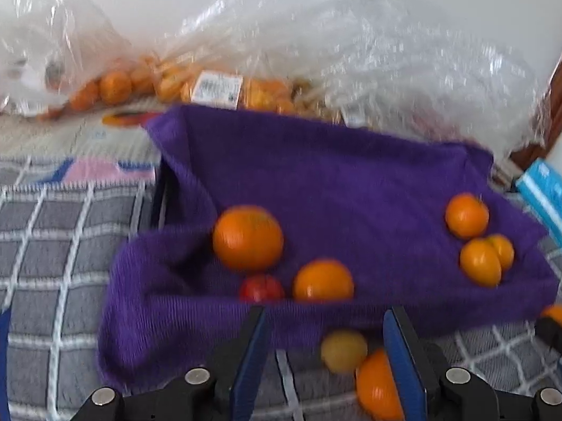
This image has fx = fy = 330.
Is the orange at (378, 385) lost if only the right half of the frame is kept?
no
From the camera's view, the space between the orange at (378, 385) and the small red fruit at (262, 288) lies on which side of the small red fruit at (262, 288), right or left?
right
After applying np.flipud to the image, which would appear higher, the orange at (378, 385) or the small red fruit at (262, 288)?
the orange
